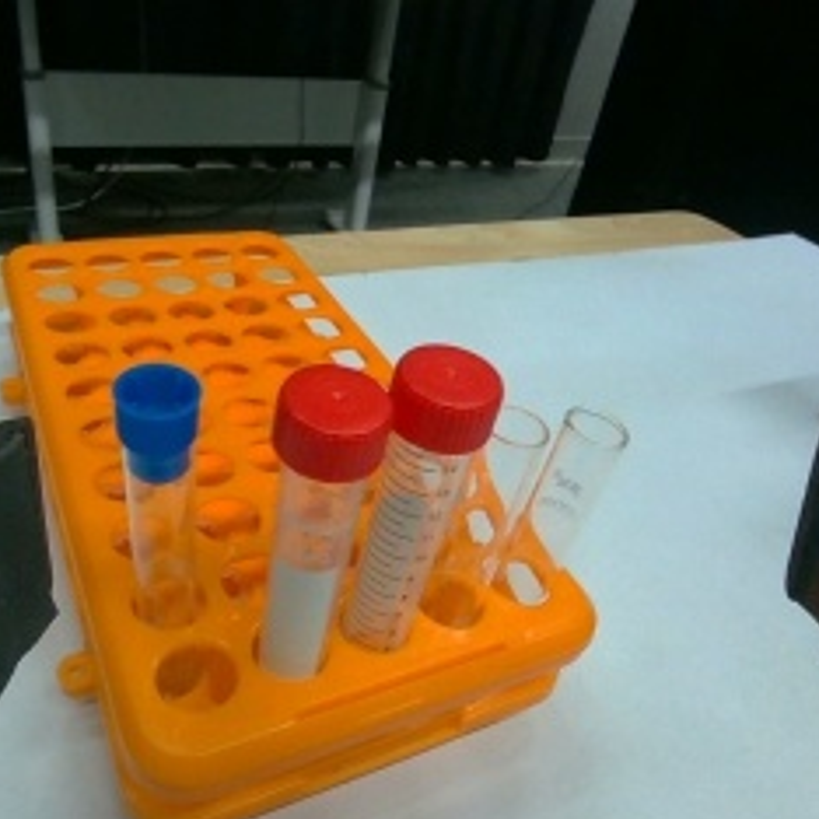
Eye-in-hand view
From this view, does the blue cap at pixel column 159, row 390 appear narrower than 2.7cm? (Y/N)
Y

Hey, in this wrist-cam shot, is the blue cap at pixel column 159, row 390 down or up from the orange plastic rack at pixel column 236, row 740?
Up

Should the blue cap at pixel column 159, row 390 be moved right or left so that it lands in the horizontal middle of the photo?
Right

